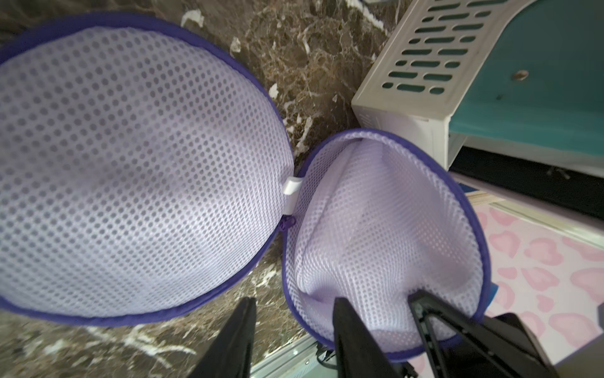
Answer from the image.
Question: Of the spot at pixel [297, 181] and the spot at pixel [495, 254], which is a longer way from the camera?
Answer: The spot at pixel [495, 254].

Question: Report the depth value at the spot at pixel [353, 87]. A rough figure will do.
Answer: Around 21 centimetres.

Question: How far does the spot at pixel [392, 75] lie from the point of view of this shot? A rough figure will do.
Answer: Around 20 centimetres.

